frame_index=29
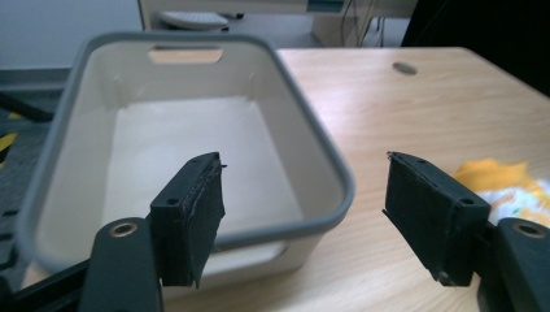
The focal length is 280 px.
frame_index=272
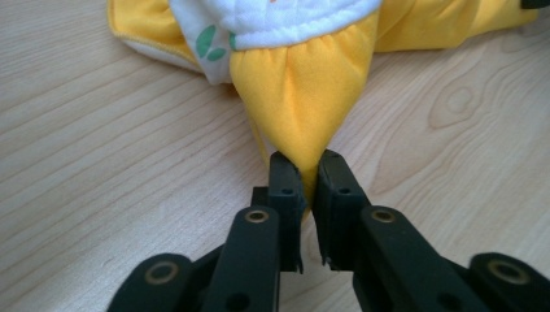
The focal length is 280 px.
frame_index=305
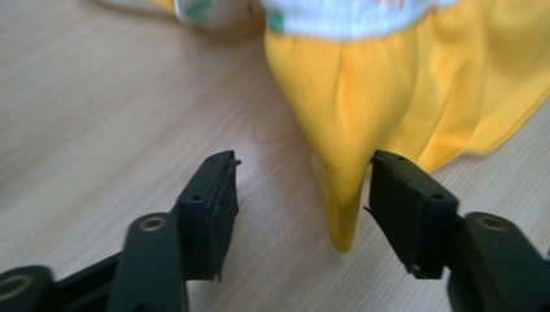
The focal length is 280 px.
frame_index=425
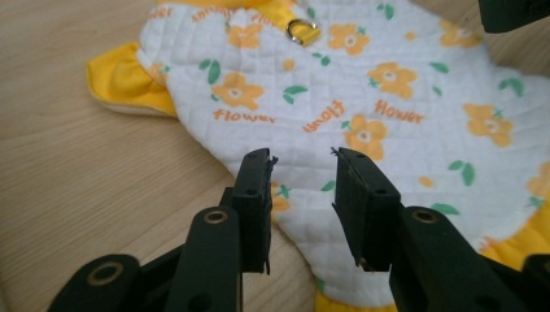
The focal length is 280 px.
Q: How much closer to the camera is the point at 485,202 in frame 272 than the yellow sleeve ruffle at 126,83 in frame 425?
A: 28mm
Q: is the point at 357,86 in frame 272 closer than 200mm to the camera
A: yep
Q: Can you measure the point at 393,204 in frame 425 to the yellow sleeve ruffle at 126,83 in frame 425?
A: 162mm
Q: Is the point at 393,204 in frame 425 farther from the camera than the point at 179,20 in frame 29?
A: nope
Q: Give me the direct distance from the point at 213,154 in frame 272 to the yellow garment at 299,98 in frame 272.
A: 54mm
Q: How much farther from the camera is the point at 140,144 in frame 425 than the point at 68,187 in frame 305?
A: 43mm
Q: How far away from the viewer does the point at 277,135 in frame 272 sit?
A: 93mm
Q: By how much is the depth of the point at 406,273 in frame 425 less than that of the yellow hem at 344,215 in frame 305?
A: 25mm
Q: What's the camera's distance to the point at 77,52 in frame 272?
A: 139mm
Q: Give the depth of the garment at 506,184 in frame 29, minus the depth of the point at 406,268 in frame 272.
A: 196mm
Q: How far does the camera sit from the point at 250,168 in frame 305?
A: 125mm
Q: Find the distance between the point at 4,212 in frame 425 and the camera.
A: 136mm
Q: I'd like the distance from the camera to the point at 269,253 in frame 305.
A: 112mm
